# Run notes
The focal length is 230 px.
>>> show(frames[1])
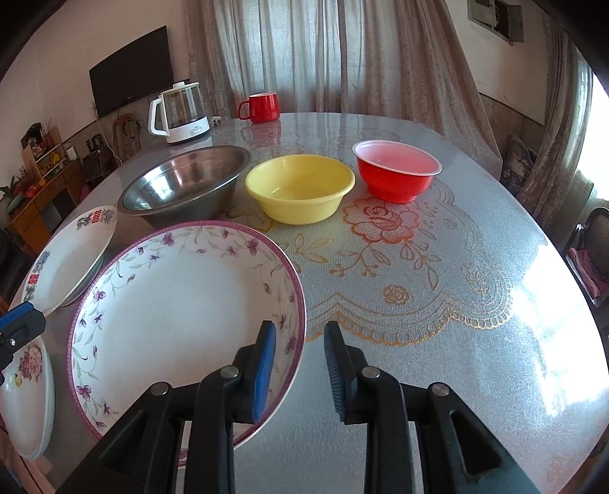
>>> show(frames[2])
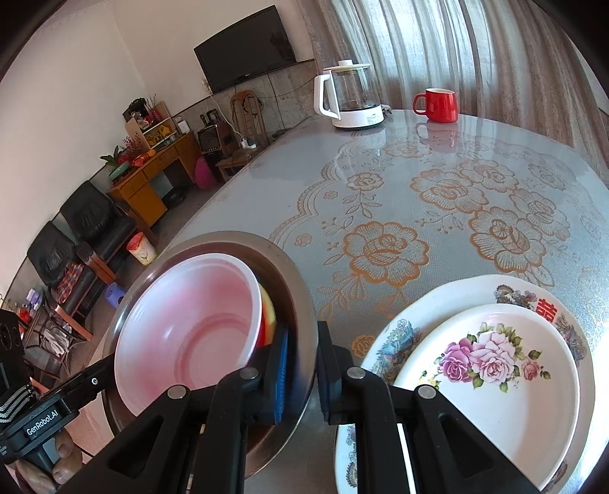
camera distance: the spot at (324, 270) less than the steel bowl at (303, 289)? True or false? false
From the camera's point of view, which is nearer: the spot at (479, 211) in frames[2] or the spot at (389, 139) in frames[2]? the spot at (479, 211) in frames[2]
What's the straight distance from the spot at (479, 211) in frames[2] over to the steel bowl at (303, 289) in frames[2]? approximately 259 mm
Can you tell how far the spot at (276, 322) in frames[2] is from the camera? approximately 112 mm
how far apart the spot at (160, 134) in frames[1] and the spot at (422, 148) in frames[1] approximately 659 mm
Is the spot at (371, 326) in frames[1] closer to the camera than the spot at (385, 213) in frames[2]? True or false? true
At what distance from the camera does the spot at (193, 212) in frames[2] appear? approximately 2264 mm
